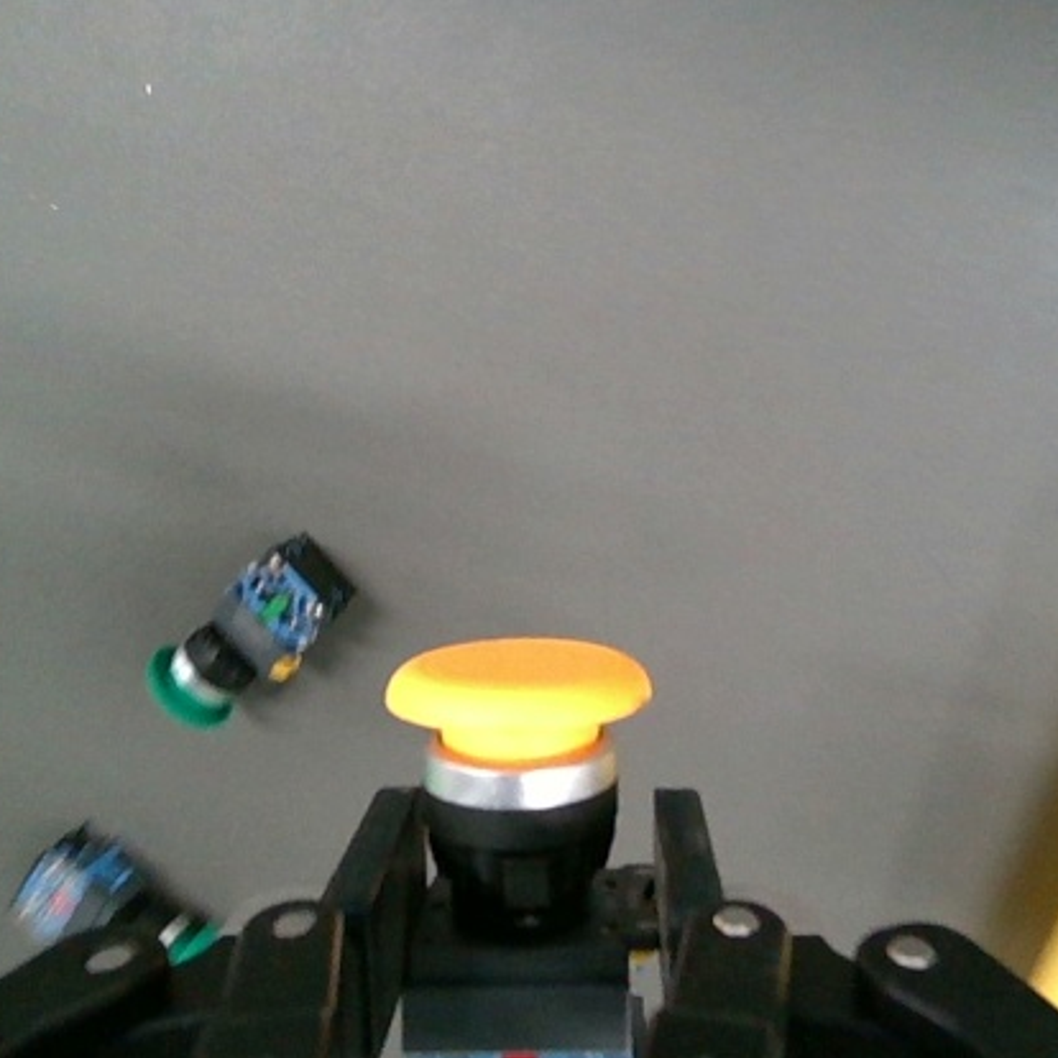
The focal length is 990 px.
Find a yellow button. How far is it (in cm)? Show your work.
Location: (504, 698)
Endpoints: (387, 702), (645, 702)
Size in the image = 645 − 387 = 258 px
Actual size ≈ 3.7 cm
Depth = focal length × actual size ÷ size in the image = 990 × 3.7 ÷ 258 = 14.2 cm
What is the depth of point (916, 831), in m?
0.384
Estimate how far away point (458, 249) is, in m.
0.358
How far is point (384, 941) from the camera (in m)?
0.132
